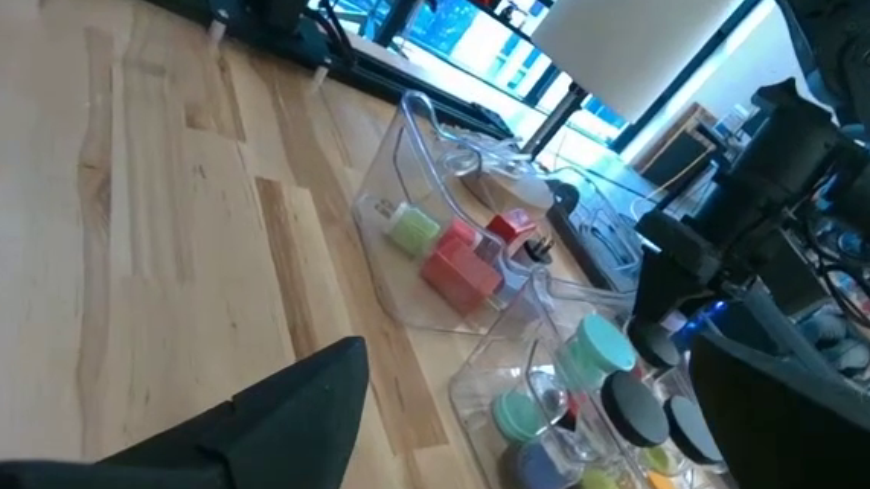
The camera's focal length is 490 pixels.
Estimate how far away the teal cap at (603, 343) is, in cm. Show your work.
Actual size ≈ 4.1 cm
Edge pixels: (581, 321), (629, 369)
Apparent size = √((629 - 581)² + (369 - 321)²) = 68 px
Depth = focal length × actual size / apparent size = 490 × 4.1 / 68 = 29.5 cm
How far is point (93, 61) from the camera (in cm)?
34.9
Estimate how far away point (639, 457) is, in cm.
29.1
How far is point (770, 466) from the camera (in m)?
0.082
